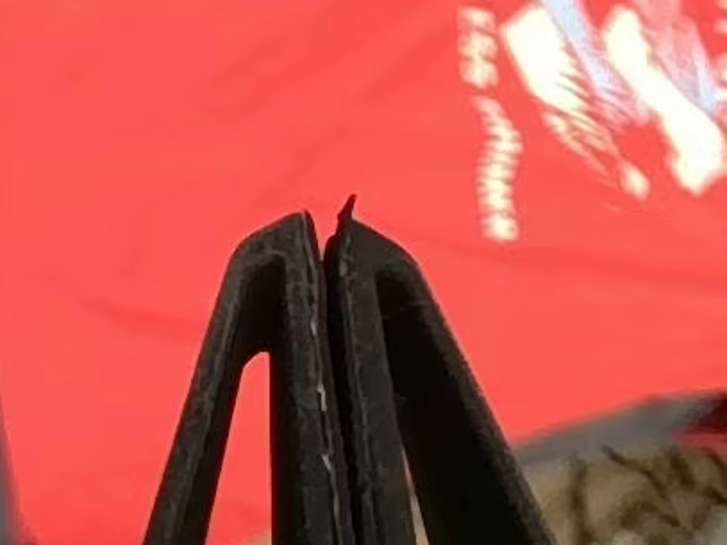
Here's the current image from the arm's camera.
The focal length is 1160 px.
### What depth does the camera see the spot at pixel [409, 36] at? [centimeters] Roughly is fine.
43 centimeters, roughly.

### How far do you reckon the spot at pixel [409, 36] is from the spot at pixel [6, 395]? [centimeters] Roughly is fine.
Around 19 centimeters.

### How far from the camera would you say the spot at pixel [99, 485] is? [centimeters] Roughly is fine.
It's roughly 39 centimeters from the lens.

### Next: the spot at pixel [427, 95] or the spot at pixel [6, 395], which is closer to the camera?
The spot at pixel [6, 395] is in front.

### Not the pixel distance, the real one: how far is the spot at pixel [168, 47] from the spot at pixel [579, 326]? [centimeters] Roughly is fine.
It's about 21 centimeters.

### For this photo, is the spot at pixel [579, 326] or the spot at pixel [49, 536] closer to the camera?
The spot at pixel [49, 536] is the nearer one.

